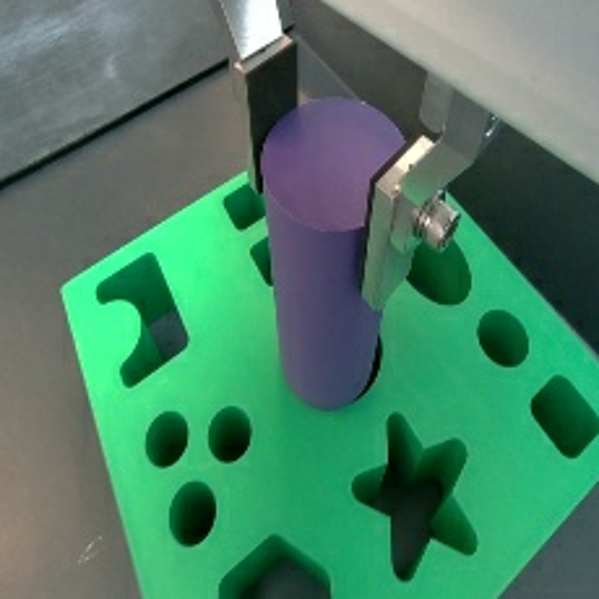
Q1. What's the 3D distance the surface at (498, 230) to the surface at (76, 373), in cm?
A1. 31.1 cm

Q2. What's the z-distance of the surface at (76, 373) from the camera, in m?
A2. 0.279 m

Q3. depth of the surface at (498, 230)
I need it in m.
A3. 0.298 m

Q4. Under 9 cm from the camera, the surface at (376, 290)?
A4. no

